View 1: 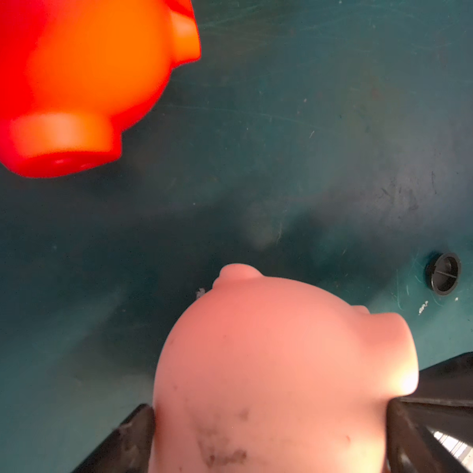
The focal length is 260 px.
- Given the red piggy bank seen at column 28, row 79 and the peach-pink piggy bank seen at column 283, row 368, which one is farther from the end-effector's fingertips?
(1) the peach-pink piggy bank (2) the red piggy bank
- (2)
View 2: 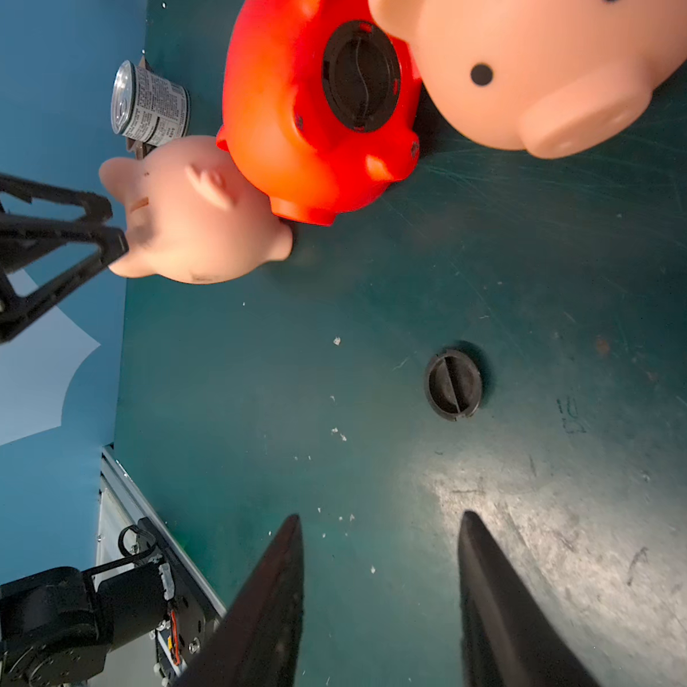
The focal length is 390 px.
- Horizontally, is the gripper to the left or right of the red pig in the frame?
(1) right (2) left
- (1)
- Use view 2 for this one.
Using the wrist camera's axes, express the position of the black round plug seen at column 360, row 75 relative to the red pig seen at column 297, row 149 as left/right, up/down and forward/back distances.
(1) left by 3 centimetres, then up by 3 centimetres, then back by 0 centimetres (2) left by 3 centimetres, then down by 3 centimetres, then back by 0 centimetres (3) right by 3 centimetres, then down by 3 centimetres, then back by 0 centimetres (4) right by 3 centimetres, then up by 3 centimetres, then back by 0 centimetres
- (4)
